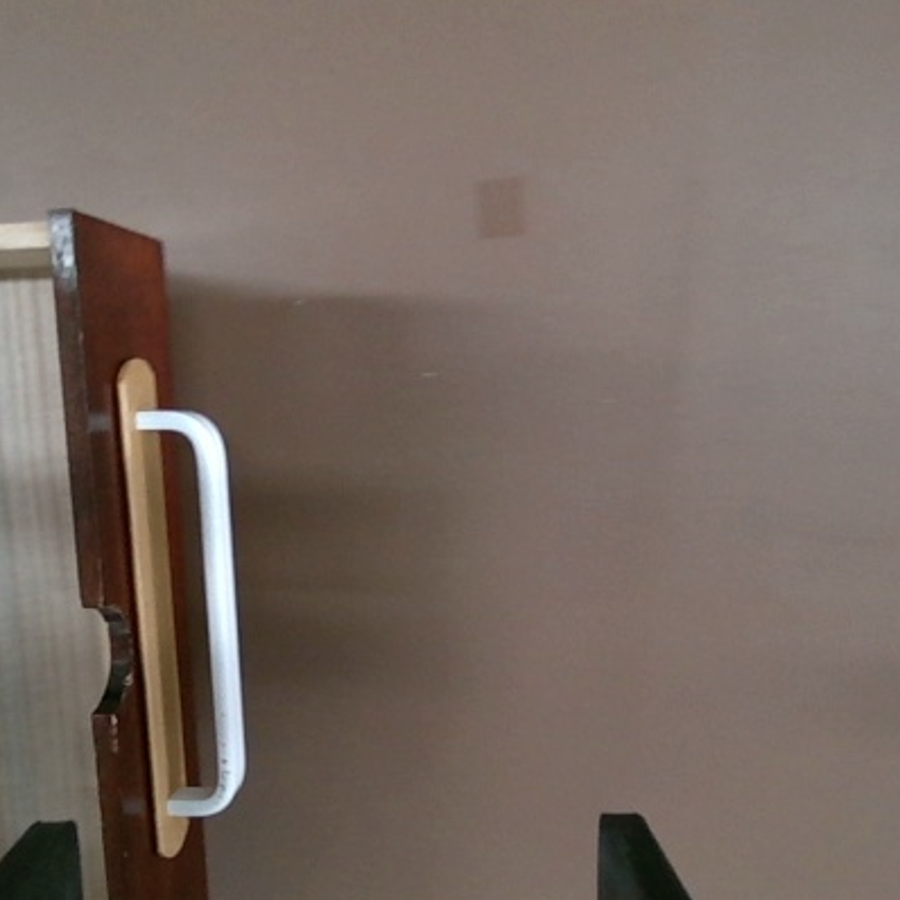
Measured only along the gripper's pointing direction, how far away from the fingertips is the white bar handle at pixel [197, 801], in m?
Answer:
0.176
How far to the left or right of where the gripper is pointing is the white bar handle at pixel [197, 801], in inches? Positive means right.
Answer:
-2.7
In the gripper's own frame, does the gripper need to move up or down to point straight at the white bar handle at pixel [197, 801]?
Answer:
down
